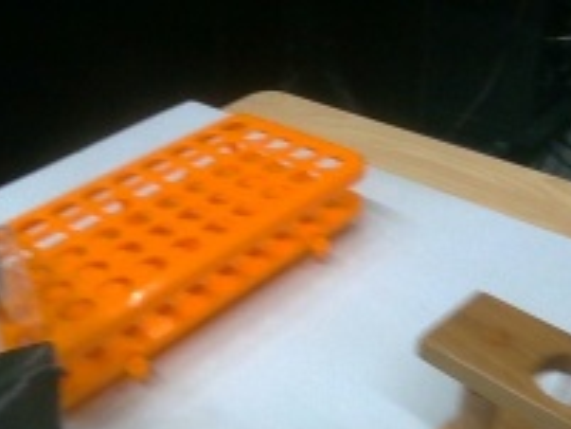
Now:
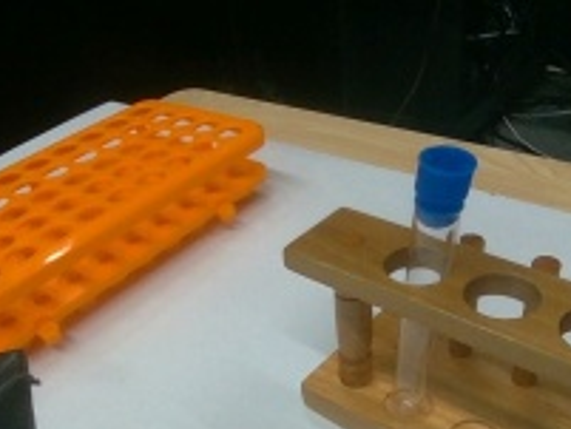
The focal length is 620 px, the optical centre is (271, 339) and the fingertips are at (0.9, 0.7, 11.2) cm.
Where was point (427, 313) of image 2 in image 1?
out of view
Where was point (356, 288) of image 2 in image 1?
[496, 392]
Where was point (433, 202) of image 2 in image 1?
out of view
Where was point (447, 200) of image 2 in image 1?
out of view
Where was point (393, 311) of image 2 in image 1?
[535, 423]
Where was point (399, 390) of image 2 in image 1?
out of view
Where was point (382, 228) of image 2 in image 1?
[531, 327]
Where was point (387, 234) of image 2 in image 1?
[538, 335]
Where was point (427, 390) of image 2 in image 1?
out of view
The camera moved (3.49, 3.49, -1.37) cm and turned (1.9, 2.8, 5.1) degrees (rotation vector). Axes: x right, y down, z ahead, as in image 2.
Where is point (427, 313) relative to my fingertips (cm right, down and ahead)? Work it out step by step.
Same point in image 1: out of view, so can't triangulate
Depth by eye ≈ 18.9 cm
Right of the camera = (x - centre x) × depth / focal length = (427 - 271) × 18.9 / 620 = 4.8 cm
Down from the camera = (y - centre y) × depth / focal length = (313 - 339) × 18.9 / 620 = -0.8 cm
From the fingertips = (right, down, depth) - fingertips = (4.8, -0.8, 18.9) - (0.9, 0.7, 11.2) = (3.9, -1.5, 7.7) cm
Would the fingertips close on that exact spot? no
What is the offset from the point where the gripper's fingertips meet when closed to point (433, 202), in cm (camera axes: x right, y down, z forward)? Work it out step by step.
Same point in image 1: out of view, so can't triangulate
Depth by eye ≈ 17.4 cm
Right of the camera = (x - centre x) × depth / focal length = (433 - 271) × 17.4 / 620 = 4.5 cm
Down from the camera = (y - centre y) × depth / focal length = (202 - 339) × 17.4 / 620 = -3.8 cm
From the fingertips = (right, down, depth) - fingertips = (4.5, -3.8, 17.4) - (0.9, 0.7, 11.2) = (3.6, -4.5, 6.2) cm
Would the fingertips close on that exact spot? no
